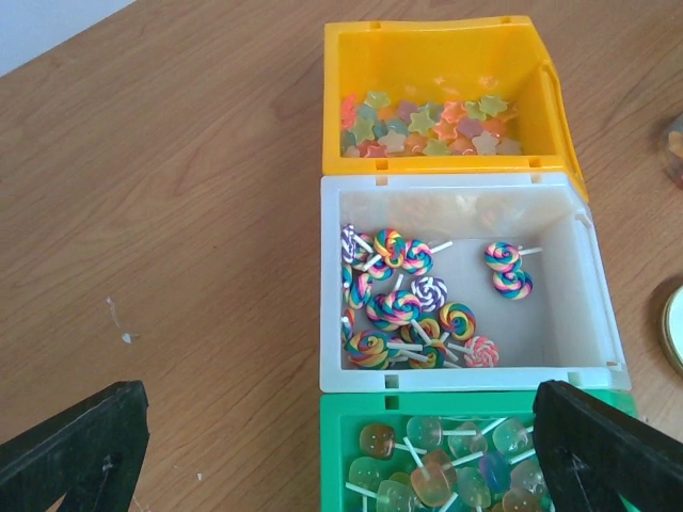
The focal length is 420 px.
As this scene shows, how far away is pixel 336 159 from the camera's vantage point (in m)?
0.246

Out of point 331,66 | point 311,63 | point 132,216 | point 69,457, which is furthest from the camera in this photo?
point 311,63

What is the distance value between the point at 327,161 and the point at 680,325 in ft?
0.863

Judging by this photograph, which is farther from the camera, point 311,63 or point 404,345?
point 311,63

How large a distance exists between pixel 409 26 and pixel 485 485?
0.298m

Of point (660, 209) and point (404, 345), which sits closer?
point (404, 345)

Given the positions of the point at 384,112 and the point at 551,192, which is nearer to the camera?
the point at 551,192

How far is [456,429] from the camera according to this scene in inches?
10.17

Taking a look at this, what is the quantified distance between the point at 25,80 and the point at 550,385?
0.478 m

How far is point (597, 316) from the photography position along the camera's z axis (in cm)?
24.5

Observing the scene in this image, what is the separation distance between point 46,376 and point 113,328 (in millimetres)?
54

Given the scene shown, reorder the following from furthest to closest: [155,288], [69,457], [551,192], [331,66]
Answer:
[155,288] > [331,66] > [551,192] > [69,457]

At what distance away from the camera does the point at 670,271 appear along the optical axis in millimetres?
299

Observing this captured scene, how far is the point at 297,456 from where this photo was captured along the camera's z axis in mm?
266

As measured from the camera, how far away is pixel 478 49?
0.297 m

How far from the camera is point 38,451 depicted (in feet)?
0.207

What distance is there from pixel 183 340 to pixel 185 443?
0.220ft

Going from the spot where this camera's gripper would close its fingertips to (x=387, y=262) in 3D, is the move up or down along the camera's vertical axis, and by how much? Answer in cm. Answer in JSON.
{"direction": "up", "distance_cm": 3.1}

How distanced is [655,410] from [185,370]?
31.3 cm

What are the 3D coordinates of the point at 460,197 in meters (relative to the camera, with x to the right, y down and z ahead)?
(0.074, -0.036, 0.251)

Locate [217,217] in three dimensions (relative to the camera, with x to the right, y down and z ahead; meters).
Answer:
(-0.093, -0.032, 0.324)

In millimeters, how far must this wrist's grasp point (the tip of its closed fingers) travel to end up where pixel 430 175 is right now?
176

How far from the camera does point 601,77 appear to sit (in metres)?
0.357

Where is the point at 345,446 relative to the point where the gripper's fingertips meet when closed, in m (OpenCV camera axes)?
(0.004, 0.084, 0.165)

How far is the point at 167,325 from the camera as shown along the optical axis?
0.973ft

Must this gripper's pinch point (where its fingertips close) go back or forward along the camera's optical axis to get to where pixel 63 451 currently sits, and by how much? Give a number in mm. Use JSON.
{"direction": "back", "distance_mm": 28}

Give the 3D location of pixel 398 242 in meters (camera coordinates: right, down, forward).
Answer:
(0.042, -0.011, 0.289)
